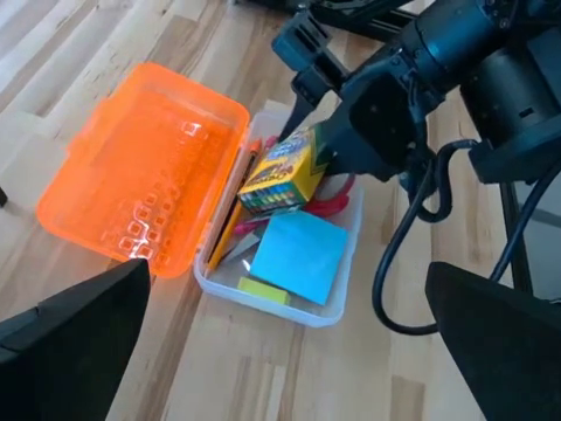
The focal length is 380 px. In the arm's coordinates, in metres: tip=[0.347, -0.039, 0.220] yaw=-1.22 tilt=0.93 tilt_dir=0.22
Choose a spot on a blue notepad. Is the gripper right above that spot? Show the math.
Blue notepad: at (305, 256)
Where the gripper would land: (226, 394)
Offset right in the image ≈ 0.066 m
Offset up in the image ≈ 0.117 m
Image right, in the arm's axes = (cos(yaw), sin(yaw)) = (cos(-1.22), sin(-1.22)) = (0.344, -0.939)
Image up, in the arm's axes = (-sin(yaw), cos(yaw)) = (0.939, 0.344)
Move = offset right × image right + offset up × image up = 0.066 × (0.344, -0.939) + 0.117 × (0.939, 0.344) = (0.133, -0.022) m
New position = tip + move = (0.347, -0.039) + (0.133, -0.022) = (0.480, -0.061) m
Distance to move = √(0.133² + (-0.022)²) = 0.135 m
Lined up (within 0.02 m)? 0.135 ≥ 0.02, so no
